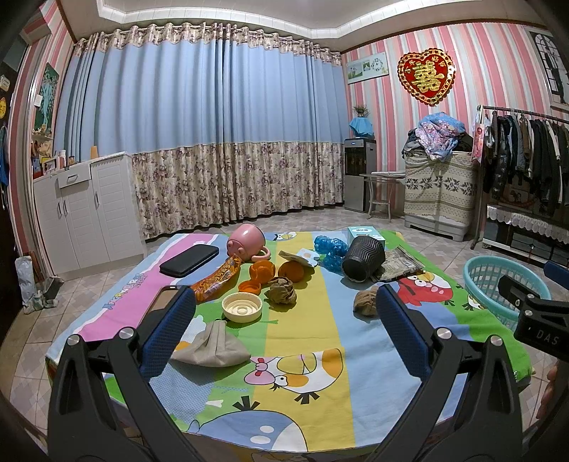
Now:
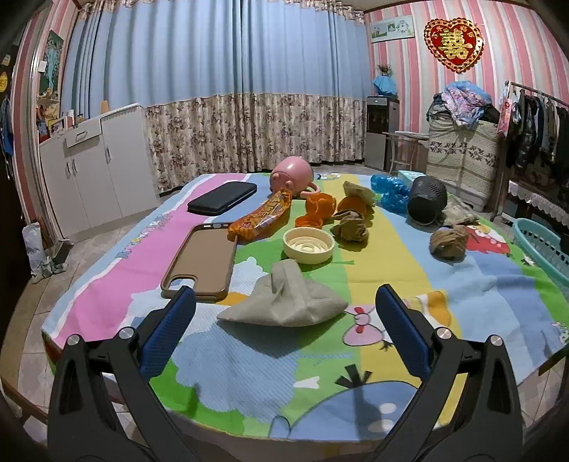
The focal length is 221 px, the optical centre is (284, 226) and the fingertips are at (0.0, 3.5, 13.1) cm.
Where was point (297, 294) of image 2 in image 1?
[212, 346]
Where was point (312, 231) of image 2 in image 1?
[248, 295]
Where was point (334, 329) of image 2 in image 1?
[239, 371]
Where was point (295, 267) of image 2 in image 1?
[221, 326]
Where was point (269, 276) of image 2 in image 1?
[205, 331]
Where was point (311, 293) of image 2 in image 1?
[227, 346]
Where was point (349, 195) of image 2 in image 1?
[289, 260]
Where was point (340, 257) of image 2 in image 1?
[268, 316]
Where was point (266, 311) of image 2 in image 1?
[191, 355]
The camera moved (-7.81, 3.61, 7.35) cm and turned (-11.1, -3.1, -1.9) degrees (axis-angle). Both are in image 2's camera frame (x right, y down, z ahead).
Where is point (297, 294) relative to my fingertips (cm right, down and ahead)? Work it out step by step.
Same point in image 1: (212, 346)
Lens distortion: too large to triangulate
Depth ≈ 15.4 cm
Right of the camera ≈ 0.9 cm
Down from the camera ≈ 4.9 cm
Offset = (right, down, depth) - fingertips = (0.9, 4.9, 15.4) - (0.0, 3.5, 13.1) = (0.9, 1.4, 2.3) cm
If I closed now, would that point be between the fingertips? no
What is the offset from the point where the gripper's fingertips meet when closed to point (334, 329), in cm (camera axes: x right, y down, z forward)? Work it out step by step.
Same point in image 1: (239, 371)
Lens distortion: too large to triangulate
Depth ≈ 14.9 cm
Right of the camera ≈ 3.7 cm
Down from the camera ≈ 7.8 cm
Offset = (right, down, depth) - fingertips = (3.7, 7.8, 14.9) - (0.0, 3.5, 13.1) = (3.7, 4.3, 1.8) cm
If I closed now, would that point be between the fingertips? no
